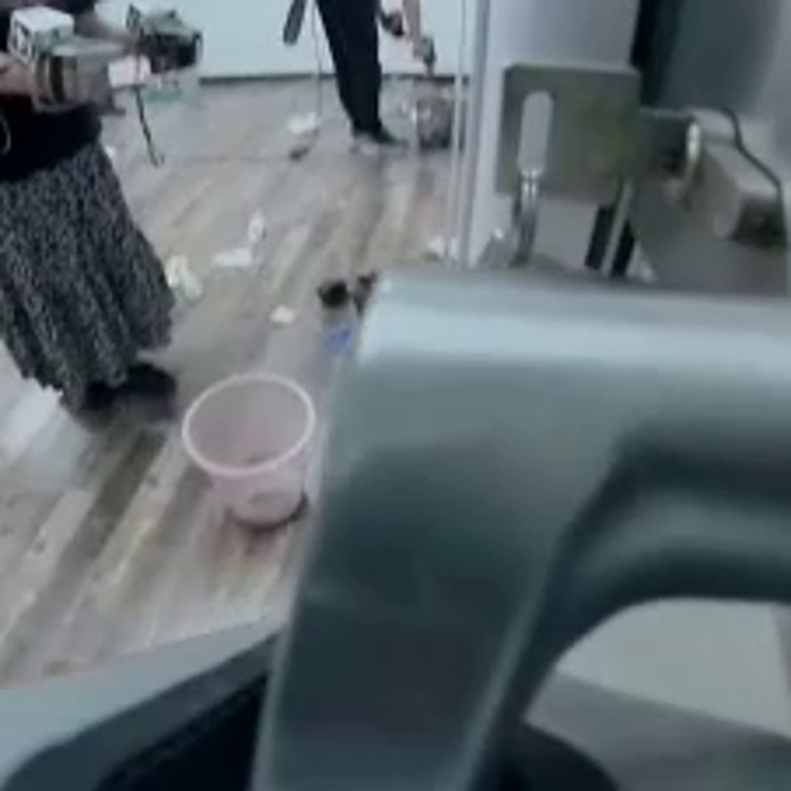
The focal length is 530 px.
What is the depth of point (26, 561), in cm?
115.9
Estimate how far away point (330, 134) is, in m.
3.12
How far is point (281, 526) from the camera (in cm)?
120.9
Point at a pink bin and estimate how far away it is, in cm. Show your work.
Pixel: (250, 446)
Endpoints: (250, 369), (250, 526)
Size in pixels = 526 − 369 = 157 px
Actual size ≈ 36.9 cm
Distance = focal length × actual size / size in pixels = 530 × 36.9 / 157 = 124.6 cm
